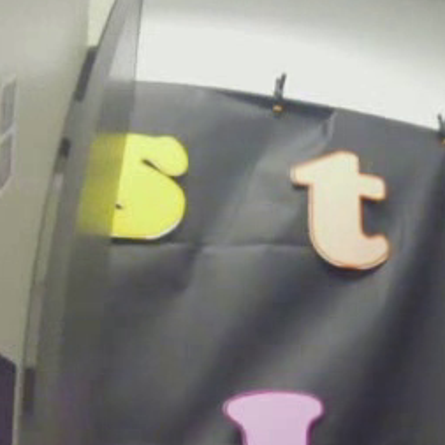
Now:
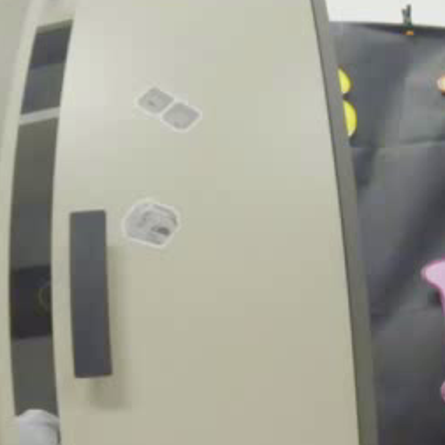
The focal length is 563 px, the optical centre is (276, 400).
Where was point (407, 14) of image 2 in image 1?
[279, 86]
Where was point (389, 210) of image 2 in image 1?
[202, 325]
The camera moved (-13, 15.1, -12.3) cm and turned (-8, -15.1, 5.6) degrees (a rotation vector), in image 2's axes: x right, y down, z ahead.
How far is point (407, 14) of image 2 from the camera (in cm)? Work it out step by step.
Match in image 1: (279, 86)
Lens distortion: too large to triangulate
Depth by eye: about 110.3 cm
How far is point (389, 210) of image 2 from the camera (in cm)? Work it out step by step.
Match in image 1: (202, 325)
Lens distortion: too large to triangulate
Depth by eye: about 103.1 cm
